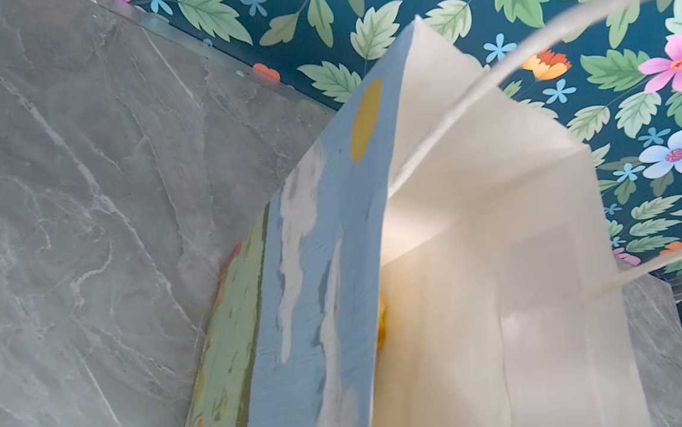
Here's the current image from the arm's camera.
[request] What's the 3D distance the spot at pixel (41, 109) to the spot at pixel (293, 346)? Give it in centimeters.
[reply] 33.2 cm.
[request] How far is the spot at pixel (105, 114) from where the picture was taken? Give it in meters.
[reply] 0.372 m.
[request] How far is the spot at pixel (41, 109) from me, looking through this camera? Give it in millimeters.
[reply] 351 mm.
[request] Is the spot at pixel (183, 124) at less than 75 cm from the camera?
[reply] Yes.
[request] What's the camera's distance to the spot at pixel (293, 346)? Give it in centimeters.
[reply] 14.1 cm.
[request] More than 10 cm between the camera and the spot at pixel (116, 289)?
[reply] Yes.
